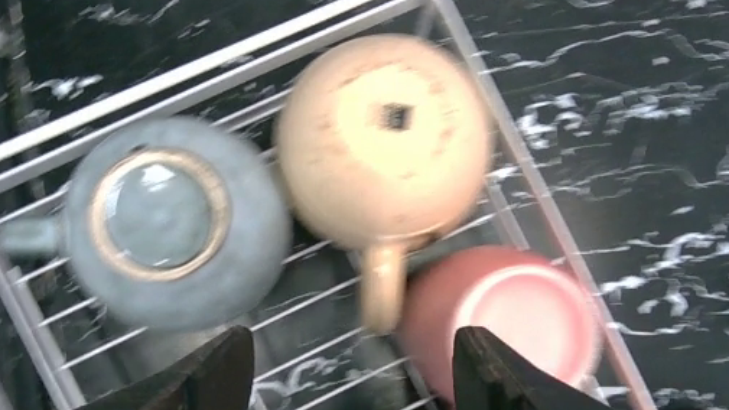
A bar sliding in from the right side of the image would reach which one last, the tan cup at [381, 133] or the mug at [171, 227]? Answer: the mug
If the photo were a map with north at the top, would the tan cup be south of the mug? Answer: no
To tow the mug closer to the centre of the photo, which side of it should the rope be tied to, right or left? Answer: right
